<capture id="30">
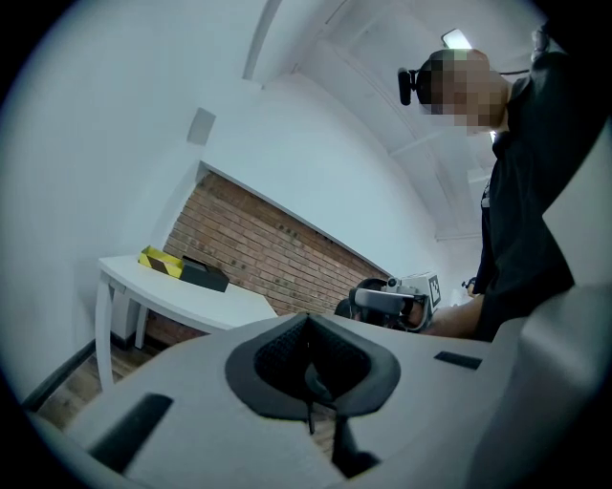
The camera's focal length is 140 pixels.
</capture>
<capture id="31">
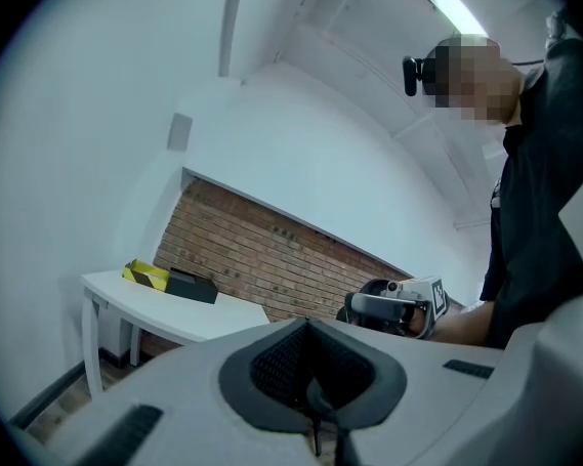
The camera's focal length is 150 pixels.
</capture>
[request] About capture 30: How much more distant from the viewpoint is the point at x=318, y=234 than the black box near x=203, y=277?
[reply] 0.70 metres
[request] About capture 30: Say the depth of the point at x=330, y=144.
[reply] 1.28 metres
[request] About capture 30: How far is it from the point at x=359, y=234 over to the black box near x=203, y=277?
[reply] 1.29 metres
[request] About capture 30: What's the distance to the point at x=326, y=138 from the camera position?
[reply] 1.26 metres
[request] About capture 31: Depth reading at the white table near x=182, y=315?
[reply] 0.47 metres
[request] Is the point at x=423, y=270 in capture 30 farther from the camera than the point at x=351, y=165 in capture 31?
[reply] Yes
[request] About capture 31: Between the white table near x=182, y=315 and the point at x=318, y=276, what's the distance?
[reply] 0.97 metres
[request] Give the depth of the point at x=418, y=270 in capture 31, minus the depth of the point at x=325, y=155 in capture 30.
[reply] 0.22 metres
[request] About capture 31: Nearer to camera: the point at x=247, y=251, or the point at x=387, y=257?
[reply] The point at x=247, y=251
